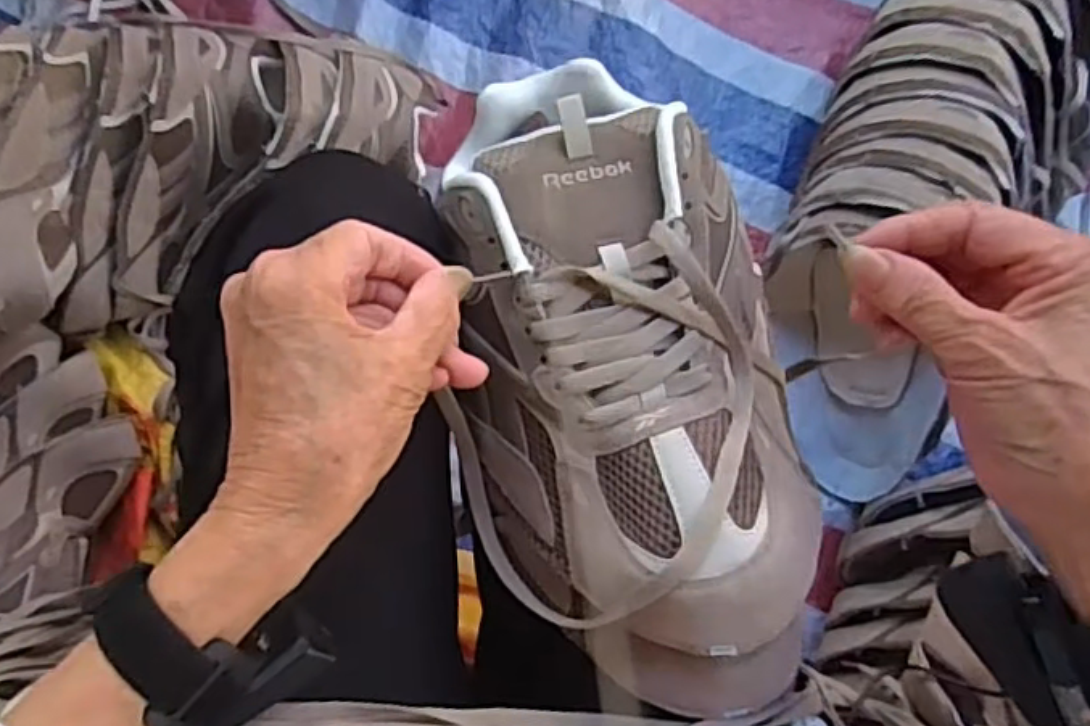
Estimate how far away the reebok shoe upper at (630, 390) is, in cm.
38.4
